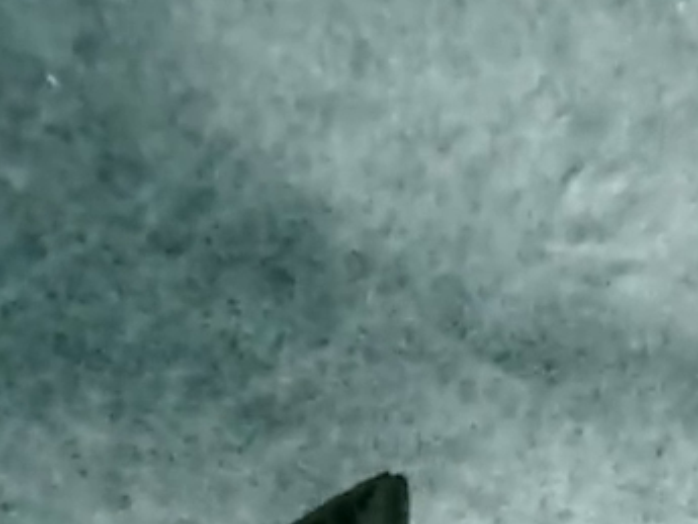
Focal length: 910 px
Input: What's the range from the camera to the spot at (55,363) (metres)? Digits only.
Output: 0.145
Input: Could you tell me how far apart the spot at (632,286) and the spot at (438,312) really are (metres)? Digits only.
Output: 0.029
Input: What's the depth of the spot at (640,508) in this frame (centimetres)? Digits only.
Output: 13.5
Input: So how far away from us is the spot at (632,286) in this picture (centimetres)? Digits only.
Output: 13.0
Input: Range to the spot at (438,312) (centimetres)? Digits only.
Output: 13.5
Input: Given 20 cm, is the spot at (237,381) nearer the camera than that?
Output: yes
